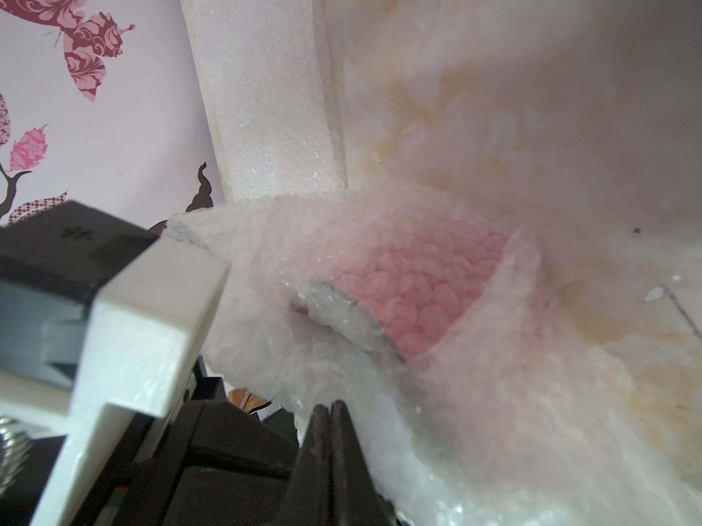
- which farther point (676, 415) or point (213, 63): Point (213, 63)
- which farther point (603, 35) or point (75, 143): Point (75, 143)
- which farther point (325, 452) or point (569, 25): Point (569, 25)
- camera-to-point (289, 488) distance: 0.06m
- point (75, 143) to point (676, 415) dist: 0.71m
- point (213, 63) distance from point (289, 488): 0.50m
